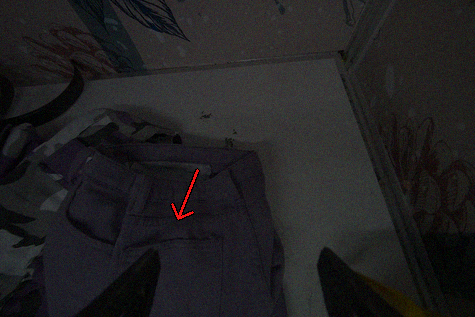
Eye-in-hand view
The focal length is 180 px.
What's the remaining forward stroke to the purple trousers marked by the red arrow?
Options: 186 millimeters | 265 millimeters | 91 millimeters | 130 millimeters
130 millimeters
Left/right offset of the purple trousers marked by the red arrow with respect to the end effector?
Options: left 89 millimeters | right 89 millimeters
left 89 millimeters
